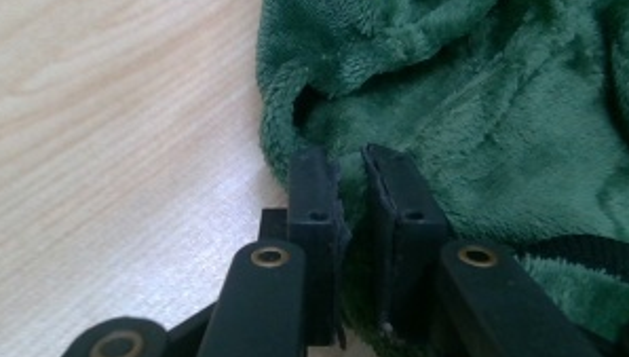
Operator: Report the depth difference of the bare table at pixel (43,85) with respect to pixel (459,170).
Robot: 0.035 m
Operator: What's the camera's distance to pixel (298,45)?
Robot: 0.107 m
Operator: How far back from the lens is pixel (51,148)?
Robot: 0.131 m
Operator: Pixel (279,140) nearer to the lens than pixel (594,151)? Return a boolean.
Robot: True
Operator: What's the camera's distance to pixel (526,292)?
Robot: 0.064 m
